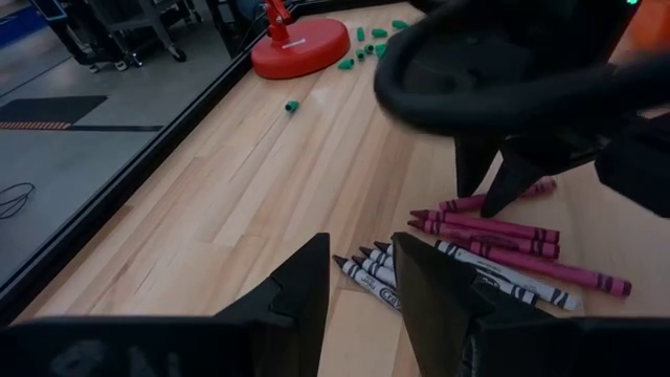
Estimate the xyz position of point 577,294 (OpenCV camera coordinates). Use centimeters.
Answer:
(13.2, 5.7, 18.4)

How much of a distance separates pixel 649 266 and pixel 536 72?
0.462ft

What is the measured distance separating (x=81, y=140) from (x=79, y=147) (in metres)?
0.10

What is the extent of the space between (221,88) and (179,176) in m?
0.17

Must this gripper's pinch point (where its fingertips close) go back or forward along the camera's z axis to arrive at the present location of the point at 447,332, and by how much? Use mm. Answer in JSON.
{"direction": "back", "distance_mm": 40}

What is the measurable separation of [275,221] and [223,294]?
0.07 metres

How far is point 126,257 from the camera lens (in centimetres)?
28.4

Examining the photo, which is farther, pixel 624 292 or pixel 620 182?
pixel 624 292

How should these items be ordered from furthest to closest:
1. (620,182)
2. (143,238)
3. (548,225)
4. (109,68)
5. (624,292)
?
1. (109,68)
2. (143,238)
3. (548,225)
4. (624,292)
5. (620,182)

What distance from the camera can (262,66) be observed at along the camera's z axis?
0.47m

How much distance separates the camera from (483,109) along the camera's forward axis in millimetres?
84

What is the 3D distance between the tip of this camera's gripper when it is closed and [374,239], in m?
0.13

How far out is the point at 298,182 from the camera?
303 millimetres

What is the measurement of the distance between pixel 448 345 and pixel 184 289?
0.23 m

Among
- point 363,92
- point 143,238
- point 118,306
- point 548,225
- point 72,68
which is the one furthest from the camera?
point 72,68

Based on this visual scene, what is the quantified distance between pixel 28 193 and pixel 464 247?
276.2 cm

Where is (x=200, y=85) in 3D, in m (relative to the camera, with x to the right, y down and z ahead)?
(-1.093, -0.848, 2.696)

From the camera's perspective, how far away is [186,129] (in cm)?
41.3

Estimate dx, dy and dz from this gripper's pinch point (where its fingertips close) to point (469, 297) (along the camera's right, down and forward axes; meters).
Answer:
(0.016, 0.002, -0.044)

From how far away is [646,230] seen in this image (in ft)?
0.66

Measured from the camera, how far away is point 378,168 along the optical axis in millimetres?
293

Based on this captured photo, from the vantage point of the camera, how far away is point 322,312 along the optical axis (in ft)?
0.29

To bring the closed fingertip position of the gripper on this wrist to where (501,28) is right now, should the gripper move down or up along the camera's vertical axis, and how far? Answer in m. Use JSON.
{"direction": "up", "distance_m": 0.084}

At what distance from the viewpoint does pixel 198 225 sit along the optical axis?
29.2 centimetres

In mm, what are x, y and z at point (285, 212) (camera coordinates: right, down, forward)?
(-43, 17, 281)

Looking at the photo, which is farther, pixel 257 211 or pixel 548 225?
pixel 257 211

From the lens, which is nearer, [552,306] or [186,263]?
[552,306]
